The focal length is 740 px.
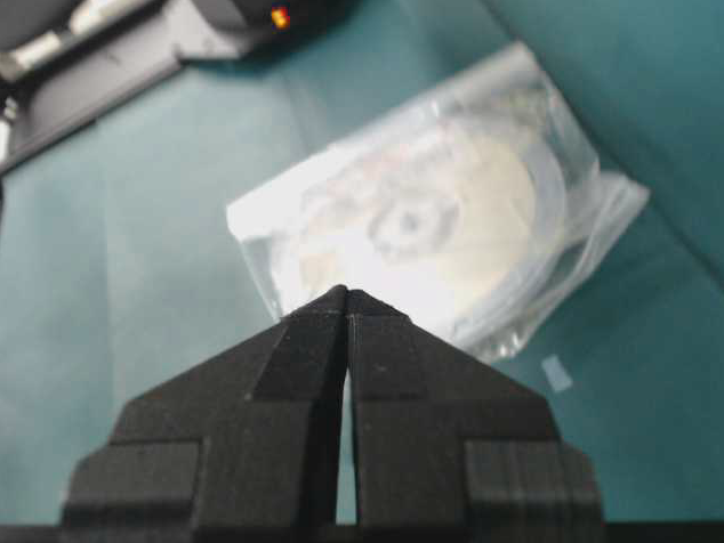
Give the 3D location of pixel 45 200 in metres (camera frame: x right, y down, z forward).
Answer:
(-0.276, -0.062, 0.648)

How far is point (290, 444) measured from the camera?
0.279ft

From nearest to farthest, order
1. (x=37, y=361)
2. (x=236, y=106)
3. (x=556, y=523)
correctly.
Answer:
(x=556, y=523)
(x=37, y=361)
(x=236, y=106)

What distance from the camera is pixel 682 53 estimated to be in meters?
0.435

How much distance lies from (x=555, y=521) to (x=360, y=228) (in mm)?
379

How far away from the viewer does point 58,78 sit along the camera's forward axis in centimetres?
77.1

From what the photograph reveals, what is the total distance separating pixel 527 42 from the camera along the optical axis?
19.54 inches

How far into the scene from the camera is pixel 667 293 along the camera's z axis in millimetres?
350

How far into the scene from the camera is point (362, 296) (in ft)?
0.484

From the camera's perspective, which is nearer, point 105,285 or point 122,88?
point 105,285

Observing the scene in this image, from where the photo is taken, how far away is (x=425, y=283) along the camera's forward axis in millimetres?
407

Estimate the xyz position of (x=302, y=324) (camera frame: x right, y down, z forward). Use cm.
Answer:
(-1.0, 0.9, 12.5)

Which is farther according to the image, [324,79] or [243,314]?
[324,79]

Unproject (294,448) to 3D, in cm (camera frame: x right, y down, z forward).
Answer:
(-0.8, 2.0, 8.4)

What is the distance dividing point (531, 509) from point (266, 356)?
0.149 feet

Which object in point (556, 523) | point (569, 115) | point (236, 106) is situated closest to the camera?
point (556, 523)

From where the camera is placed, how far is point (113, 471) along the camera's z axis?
7.9 centimetres

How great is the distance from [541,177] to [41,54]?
613 millimetres

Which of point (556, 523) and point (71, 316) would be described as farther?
point (71, 316)

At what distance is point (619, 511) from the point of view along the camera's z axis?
0.302 meters

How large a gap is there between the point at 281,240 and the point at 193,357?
0.093 m

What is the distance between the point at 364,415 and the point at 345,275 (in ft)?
1.147

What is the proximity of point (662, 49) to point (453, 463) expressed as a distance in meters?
0.430
